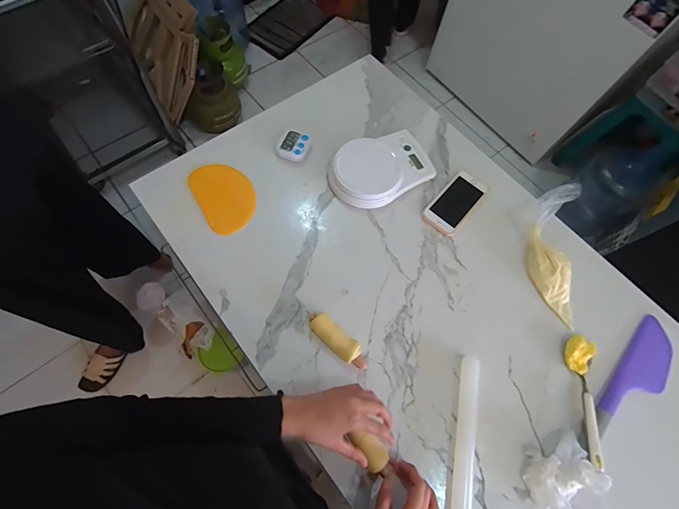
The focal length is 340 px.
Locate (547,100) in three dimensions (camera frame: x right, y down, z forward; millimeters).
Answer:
(941, -699, 1530)

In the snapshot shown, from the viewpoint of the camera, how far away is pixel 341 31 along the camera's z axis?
6.287 feet

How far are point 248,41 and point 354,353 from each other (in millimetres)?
2108

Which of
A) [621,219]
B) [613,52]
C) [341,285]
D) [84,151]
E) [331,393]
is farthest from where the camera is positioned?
[84,151]

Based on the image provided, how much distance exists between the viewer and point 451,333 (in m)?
0.55

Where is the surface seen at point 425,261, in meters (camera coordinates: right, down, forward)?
(0.153, 0.013, 0.600)

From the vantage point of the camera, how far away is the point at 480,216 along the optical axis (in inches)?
24.86

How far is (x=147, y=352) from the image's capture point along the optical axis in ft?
4.21

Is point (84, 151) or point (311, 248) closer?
point (311, 248)

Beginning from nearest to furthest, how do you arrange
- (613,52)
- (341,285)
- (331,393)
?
1. (331,393)
2. (341,285)
3. (613,52)

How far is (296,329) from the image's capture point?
545 millimetres

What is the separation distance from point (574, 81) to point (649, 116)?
333mm

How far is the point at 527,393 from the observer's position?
525mm

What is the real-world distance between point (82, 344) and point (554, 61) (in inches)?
85.70

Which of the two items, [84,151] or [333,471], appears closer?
[333,471]

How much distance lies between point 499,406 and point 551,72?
1.51m

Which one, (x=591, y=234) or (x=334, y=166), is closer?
(x=334, y=166)

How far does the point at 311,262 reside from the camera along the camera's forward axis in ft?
1.94

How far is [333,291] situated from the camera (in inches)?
22.54

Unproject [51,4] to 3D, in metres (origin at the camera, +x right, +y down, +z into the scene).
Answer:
(-0.830, -0.722, 0.974)

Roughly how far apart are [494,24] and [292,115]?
1.35m

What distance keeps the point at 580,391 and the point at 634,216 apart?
1.20 m

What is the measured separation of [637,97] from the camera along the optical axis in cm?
131.3
